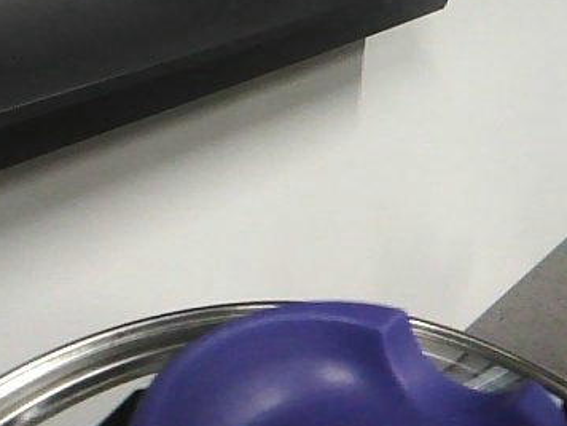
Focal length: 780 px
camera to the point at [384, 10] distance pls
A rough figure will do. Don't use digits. Forty-three centimetres.
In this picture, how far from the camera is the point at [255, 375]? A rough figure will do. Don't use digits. Ten centimetres.
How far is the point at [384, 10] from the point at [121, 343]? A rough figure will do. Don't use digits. Thirty-one centimetres.
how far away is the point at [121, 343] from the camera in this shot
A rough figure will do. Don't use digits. Eighteen centimetres.
